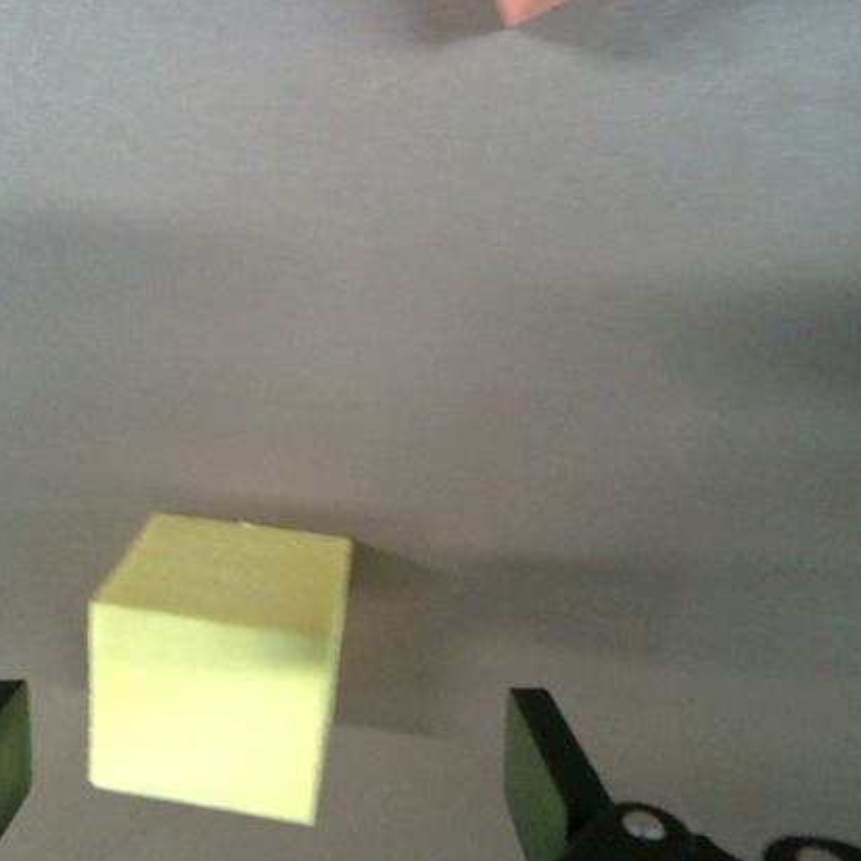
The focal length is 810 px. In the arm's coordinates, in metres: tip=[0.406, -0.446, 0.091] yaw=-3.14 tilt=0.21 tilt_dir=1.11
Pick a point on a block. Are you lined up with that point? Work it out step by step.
Block: at (216, 665)
Where the gripper would land: (299, 605)
Offset right in the image ≈ -0.021 m
Offset up in the image ≈ -0.012 m
Image right, in the arm's axes = (cos(yaw), sin(yaw)) = (cos(-3.14), sin(-3.14)) = (-1.000, -0.002)
Image up, in the arm's axes = (-sin(yaw), cos(yaw)) = (0.002, -1.000)
Move = offset right × image right + offset up × image up = -0.021 × (-1.000, -0.002) + (-0.012) × (0.002, -1.000) = (0.021, 0.012) m
Goal = tip + move = (0.406, -0.446) + (0.021, 0.012) = (0.427, -0.434) m
Length of the move = √(0.021² + 0.012²) = 0.024 m
Lined up (within 0.02 m)? 0.024 ≥ 0.02, so no
